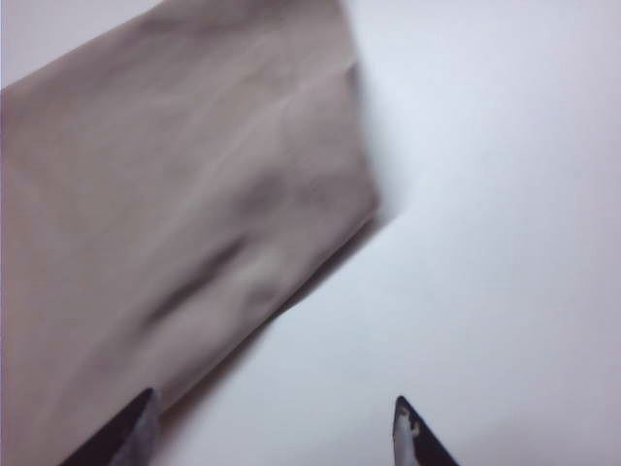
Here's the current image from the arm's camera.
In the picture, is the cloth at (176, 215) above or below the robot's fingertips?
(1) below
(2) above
2

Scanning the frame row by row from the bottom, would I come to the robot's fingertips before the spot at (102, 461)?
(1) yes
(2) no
2

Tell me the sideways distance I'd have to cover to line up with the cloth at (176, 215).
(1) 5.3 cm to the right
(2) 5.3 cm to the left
2

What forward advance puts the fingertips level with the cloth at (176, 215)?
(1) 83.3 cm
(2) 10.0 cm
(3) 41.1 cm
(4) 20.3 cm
2

